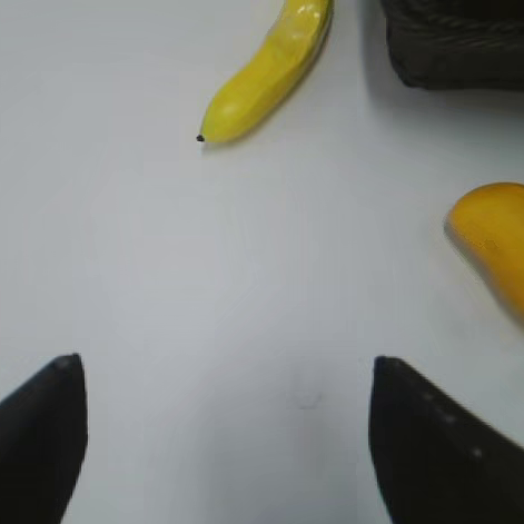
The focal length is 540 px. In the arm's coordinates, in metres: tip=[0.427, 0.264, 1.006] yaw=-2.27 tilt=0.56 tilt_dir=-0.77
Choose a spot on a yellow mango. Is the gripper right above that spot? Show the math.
Yellow mango: pixel (515, 255)
Spot straight below the gripper: (204, 374)
Error right in the image ≈ 0.179 m
Error up in the image ≈ 0.072 m
Image right, in the arm's axes = (cos(yaw), sin(yaw)) = (cos(-2.27), sin(-2.27)) = (-0.644, -0.765)
Image up, in the arm's axes = (-sin(yaw), cos(yaw)) = (0.765, -0.644)
Move = error right × image right + error up × image up = 0.179 × (-0.644, -0.765) + 0.072 × (0.765, -0.644) = (-0.060, -0.183) m
Goal = tip + move = (0.427, 0.264) + (-0.060, -0.183) = (0.367, 0.081) m
Length of the move = √((-0.060)² + (-0.183)²) = 0.193 m
Lined up (within 0.02 m)? 0.193 ≥ 0.02, so no
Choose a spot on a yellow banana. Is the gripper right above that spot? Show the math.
Yellow banana: pixel (265, 72)
Spot straight below the gripper: (204, 374)
Error right in the image ≈ 0.036 m
Error up in the image ≈ 0.195 m
Image right, in the arm's axes = (cos(yaw), sin(yaw)) = (cos(-2.27), sin(-2.27)) = (-0.644, -0.765)
Image up, in the arm's axes = (-sin(yaw), cos(yaw)) = (0.765, -0.644)
Move = error right × image right + error up × image up = 0.036 × (-0.644, -0.765) + 0.195 × (0.765, -0.644) = (0.126, -0.153) m
Goal = tip + move = (0.427, 0.264) + (0.126, -0.153) = (0.553, 0.111) m
Length of the move = √(0.126² + (-0.153)²) = 0.198 m
Lined up (within 0.02 m)? 0.198 ≥ 0.02, so no
